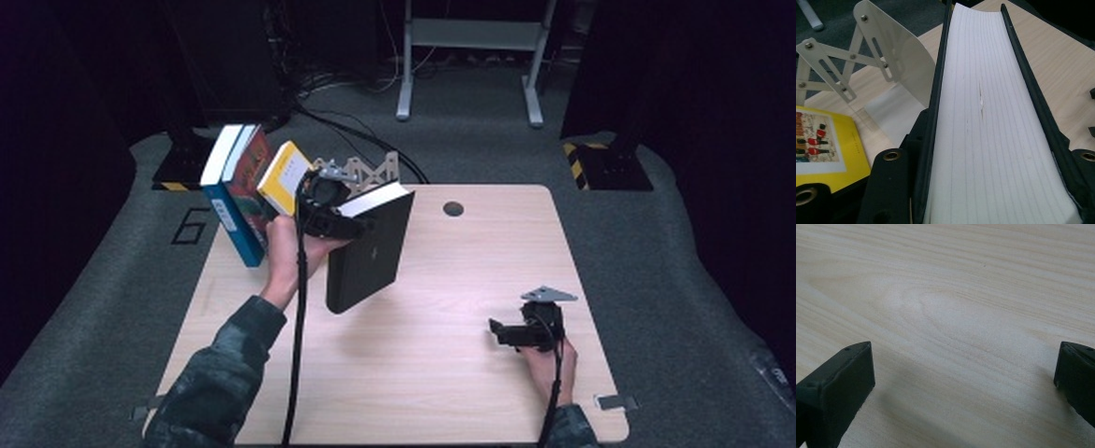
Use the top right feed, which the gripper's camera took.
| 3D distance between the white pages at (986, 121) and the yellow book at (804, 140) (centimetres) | 27.4 |
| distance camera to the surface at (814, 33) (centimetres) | 146.2 |
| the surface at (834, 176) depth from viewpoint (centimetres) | 26.9 |
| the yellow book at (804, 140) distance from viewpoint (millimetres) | 271 |
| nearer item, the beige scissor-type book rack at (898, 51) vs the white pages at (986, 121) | white pages |
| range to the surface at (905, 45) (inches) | 10.1 |
